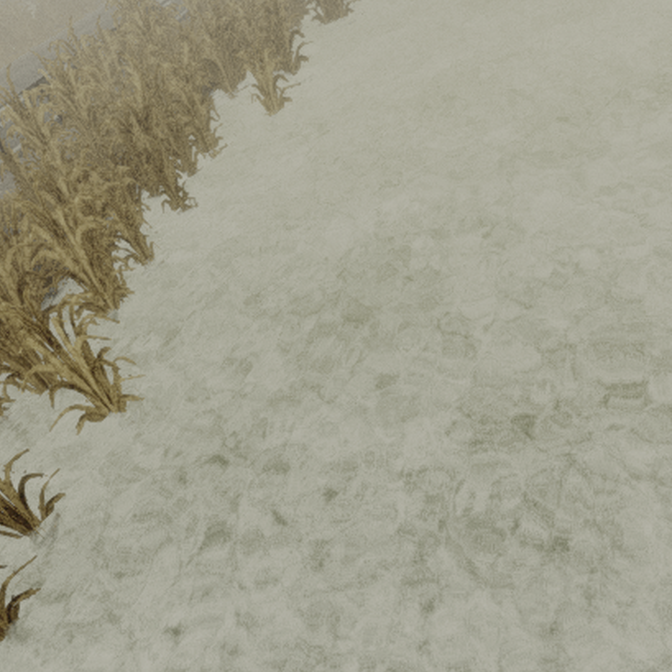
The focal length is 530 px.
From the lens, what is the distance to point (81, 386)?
4.86m

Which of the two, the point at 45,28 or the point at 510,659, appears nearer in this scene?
the point at 510,659

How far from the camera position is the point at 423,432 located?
4.60 m

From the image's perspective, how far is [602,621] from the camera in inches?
130

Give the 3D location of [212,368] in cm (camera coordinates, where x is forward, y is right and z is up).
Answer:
(579, -137, -37)

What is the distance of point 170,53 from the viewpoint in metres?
12.2

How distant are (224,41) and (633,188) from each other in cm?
874

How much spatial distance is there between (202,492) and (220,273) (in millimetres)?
3342

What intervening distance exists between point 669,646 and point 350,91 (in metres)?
10.5

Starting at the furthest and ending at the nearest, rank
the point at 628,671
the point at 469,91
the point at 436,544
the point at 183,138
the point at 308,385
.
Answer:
1. the point at 469,91
2. the point at 183,138
3. the point at 308,385
4. the point at 436,544
5. the point at 628,671

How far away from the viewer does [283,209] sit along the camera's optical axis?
7.98 metres

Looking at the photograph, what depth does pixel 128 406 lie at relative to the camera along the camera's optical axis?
5.37 meters

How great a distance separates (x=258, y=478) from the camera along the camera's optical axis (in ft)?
15.2

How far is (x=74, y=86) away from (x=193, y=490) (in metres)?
7.36

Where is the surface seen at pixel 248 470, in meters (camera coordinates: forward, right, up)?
(4.72, -0.79, -1.22)

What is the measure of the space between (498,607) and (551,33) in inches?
431

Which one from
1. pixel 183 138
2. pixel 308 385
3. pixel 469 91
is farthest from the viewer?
pixel 469 91

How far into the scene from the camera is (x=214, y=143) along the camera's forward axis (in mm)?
9455

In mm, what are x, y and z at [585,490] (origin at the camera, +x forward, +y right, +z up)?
(3922, 1856, -1153)

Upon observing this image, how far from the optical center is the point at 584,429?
4.28 metres

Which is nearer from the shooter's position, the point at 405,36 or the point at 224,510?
the point at 224,510

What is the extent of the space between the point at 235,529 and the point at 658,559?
308 cm

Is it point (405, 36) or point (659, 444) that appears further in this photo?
point (405, 36)
